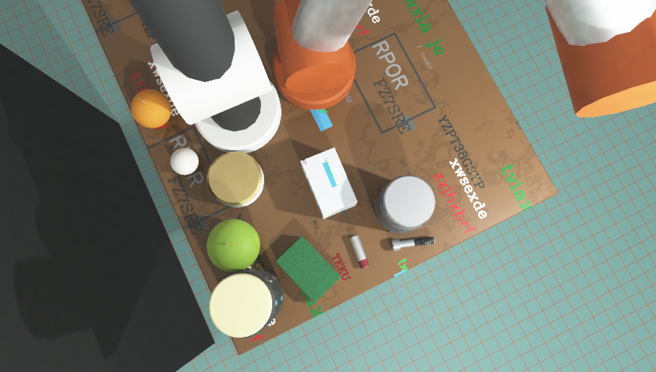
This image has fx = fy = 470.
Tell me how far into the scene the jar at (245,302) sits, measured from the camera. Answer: 58.8 centimeters
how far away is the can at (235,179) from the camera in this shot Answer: 72.2 centimeters
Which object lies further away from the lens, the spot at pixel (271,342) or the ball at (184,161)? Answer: the spot at pixel (271,342)
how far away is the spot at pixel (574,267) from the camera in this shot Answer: 166.2 centimeters
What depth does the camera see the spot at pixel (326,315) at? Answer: 163.0 centimeters
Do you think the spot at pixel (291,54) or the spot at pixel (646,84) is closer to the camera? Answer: the spot at pixel (646,84)
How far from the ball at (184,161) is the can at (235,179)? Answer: 8.2 centimeters
